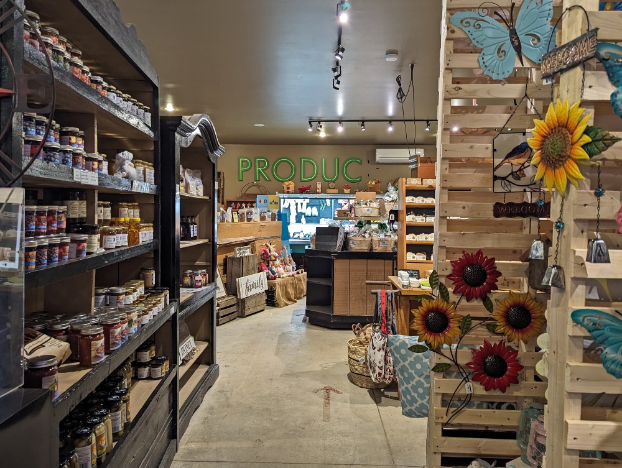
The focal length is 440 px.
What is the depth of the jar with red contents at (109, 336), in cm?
204.9
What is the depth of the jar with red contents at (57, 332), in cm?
191.4
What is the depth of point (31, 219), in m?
1.54
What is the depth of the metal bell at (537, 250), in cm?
162.2
